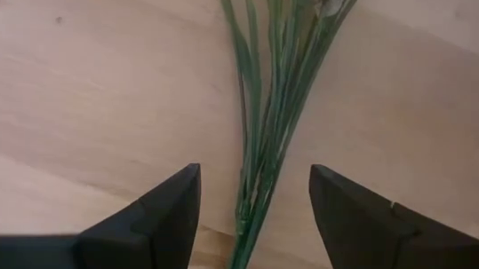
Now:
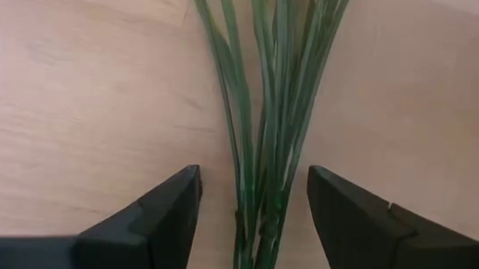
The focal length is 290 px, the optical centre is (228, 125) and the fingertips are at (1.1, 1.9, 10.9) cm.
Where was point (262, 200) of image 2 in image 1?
[262, 163]
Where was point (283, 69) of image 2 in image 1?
[287, 66]
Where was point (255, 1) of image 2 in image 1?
[271, 12]
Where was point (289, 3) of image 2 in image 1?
[297, 17]
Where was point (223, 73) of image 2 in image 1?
[241, 68]
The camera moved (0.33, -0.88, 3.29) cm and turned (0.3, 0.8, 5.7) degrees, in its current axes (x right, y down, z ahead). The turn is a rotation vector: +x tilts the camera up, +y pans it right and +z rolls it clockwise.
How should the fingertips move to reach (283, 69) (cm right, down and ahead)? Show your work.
Same point in image 1: (287, 66)
Lens distortion: small
Without the rotation = (287, 66) rotated by (-0.3, -0.8, -5.7) degrees = (277, 62)
Shift in y = 62 - 69 = -7 px, too small to triangulate
Estimated depth ≈ 11.6 cm
Right of the camera = (x - centre x) * depth / focal length = (283 - 228) * 11.6 / 290 = 2.2 cm
Down from the camera = (y - centre y) * depth / focal length = (69 - 125) * 11.6 / 290 = -2.2 cm
From the fingertips = (right, down, depth) - fingertips = (2.2, -2.2, 11.6) - (1.1, 1.9, 10.9) = (1.1, -4.1, 0.7) cm
Between the fingers? no
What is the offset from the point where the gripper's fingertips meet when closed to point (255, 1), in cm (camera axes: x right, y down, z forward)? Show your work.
Same point in image 1: (271, 12)
Lens distortion: small
Without the rotation = (271, 12) rotated by (-0.3, -0.8, -5.7) degrees = (255, 10)
Shift in y = 10 - 1 = 9 px, too small to triangulate
Estimated depth ≈ 12.0 cm
Right of the camera = (x - centre x) * depth / focal length = (255 - 228) * 12.0 / 290 = 1.1 cm
Down from the camera = (y - centre y) * depth / focal length = (1 - 125) * 12.0 / 290 = -5.1 cm
From the fingertips = (right, down, depth) - fingertips = (1.1, -5.1, 12.0) - (1.1, 1.9, 10.9) = (0.0, -7.0, 1.1) cm
Between the fingers? no
